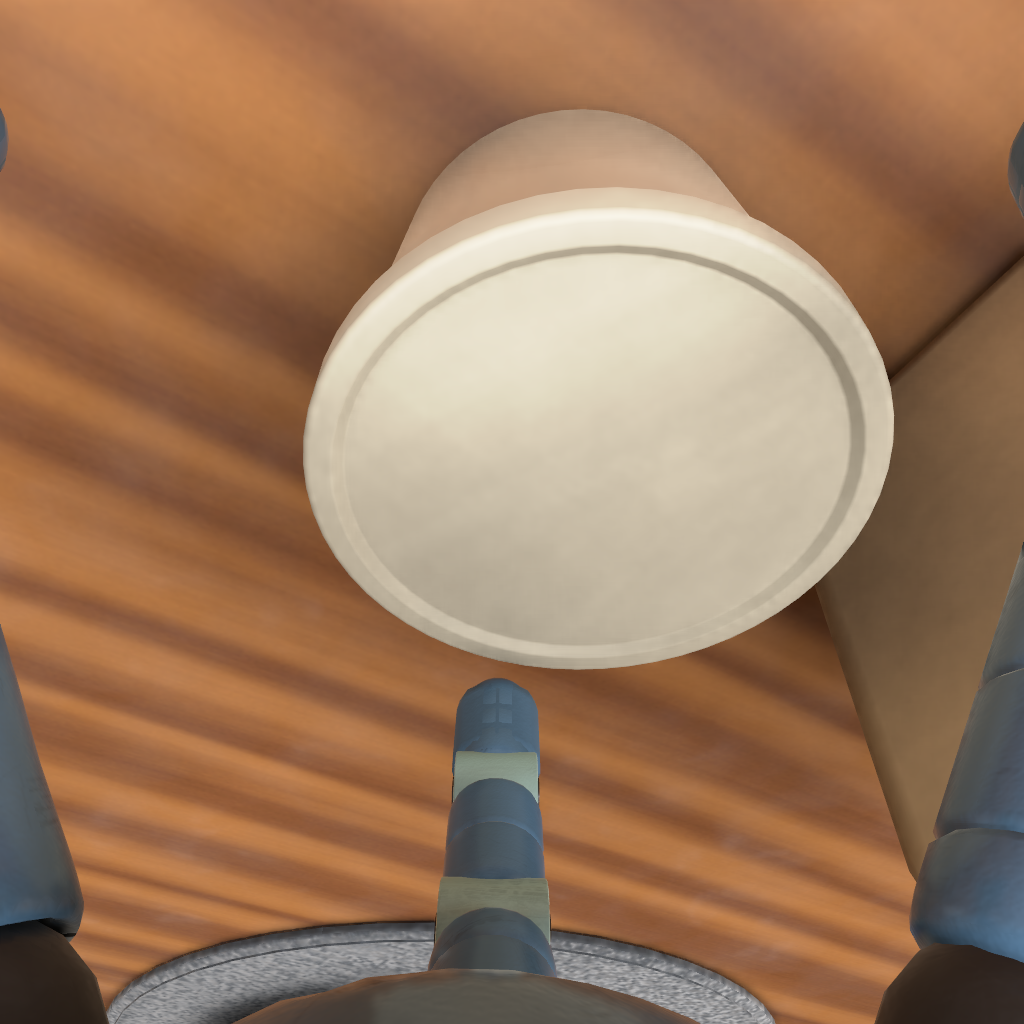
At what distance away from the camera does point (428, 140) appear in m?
0.189

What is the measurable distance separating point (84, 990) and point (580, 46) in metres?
0.182

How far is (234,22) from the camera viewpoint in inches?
6.82

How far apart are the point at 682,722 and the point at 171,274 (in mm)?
246

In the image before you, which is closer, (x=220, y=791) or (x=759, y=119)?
(x=759, y=119)

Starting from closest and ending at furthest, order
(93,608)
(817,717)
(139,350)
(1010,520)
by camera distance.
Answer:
1. (1010,520)
2. (139,350)
3. (93,608)
4. (817,717)

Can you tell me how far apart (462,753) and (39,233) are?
0.520 feet

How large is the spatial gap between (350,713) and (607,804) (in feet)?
0.421

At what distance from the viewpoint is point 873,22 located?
0.569ft

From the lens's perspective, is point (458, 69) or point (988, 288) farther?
point (988, 288)

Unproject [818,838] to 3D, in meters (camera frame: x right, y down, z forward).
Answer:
(0.146, 0.156, 0.404)

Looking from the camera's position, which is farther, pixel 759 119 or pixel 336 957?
pixel 336 957

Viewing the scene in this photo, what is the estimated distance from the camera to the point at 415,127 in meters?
0.187

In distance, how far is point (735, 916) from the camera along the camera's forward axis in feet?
1.520

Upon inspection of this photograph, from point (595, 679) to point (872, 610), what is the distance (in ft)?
0.467

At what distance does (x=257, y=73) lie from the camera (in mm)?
180

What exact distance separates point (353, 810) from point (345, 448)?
28.4cm

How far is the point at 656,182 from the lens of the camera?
0.143m

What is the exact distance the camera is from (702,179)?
0.159 meters

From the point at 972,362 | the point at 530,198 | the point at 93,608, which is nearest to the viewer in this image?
the point at 530,198

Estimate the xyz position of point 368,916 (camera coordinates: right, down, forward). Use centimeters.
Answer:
(-7.8, 22.1, 46.4)

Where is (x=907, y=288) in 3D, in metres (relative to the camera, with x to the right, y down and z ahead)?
(0.099, -0.056, 0.213)

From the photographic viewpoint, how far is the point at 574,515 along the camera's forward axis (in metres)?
0.159
